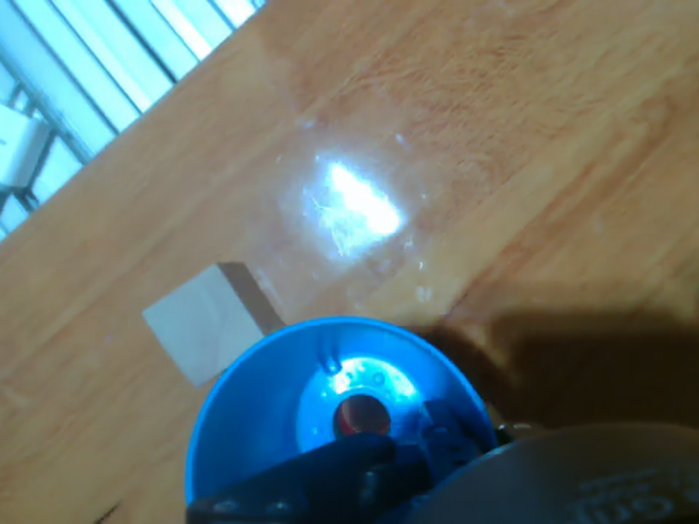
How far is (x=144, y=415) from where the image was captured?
45.4 centimetres

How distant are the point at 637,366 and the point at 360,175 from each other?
0.684 feet

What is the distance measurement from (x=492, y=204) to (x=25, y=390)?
34.5cm

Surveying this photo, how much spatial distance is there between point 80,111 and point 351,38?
0.187 meters

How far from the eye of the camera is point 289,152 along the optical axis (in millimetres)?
424

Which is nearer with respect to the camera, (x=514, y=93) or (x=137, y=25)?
(x=514, y=93)

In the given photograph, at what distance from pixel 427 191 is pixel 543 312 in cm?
10.5

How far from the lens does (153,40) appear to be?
0.431m

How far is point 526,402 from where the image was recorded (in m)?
0.419

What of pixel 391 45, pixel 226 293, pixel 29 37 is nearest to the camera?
pixel 226 293

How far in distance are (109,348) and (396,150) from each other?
237mm

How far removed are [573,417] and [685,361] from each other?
0.075 metres

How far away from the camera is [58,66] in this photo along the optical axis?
441 mm

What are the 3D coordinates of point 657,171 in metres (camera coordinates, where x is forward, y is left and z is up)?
(0.396, -0.184, 0.054)

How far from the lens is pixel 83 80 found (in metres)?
0.440

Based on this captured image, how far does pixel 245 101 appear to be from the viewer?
425mm

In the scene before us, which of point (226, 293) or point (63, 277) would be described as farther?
point (63, 277)

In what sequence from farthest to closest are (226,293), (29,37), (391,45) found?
(29,37), (391,45), (226,293)

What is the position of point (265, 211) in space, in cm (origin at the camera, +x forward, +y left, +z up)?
(43.0, 5.5, 3.3)

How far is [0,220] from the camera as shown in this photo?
1.493 ft

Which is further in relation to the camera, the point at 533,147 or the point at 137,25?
the point at 137,25

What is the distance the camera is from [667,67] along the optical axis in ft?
1.282

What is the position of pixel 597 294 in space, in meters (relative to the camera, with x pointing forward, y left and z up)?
(0.407, -0.153, -0.020)
